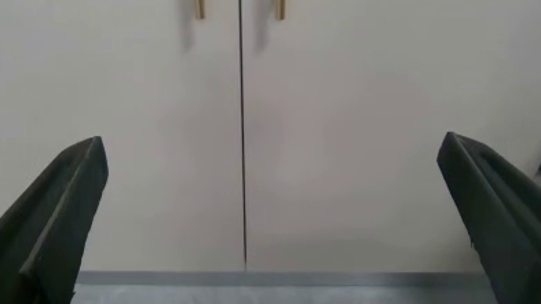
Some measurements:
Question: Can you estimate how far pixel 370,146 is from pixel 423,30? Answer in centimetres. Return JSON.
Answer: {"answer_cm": 16.0}

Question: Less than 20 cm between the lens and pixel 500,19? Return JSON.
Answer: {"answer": false}

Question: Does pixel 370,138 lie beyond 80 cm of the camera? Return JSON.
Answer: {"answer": false}

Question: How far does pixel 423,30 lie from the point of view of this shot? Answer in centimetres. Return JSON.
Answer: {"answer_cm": 49.7}

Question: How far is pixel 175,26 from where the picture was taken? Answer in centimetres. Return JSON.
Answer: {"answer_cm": 47.5}

